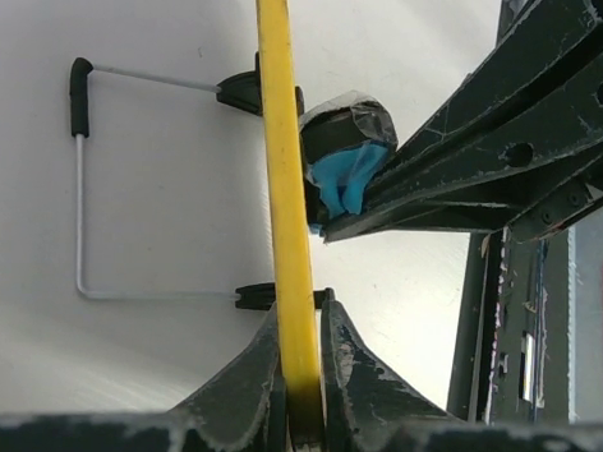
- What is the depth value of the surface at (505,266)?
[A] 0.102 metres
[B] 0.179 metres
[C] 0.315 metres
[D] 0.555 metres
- [D] 0.555 metres
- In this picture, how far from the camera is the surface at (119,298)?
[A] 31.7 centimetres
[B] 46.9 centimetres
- [A] 31.7 centimetres
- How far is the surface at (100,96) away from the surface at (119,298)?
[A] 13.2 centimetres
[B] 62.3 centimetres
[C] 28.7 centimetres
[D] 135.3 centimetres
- [A] 13.2 centimetres
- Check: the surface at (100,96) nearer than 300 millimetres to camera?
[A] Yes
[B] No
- [B] No
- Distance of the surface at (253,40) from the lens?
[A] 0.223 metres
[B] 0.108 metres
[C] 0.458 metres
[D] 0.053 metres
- [C] 0.458 metres
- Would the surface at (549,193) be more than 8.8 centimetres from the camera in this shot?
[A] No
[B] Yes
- [B] Yes
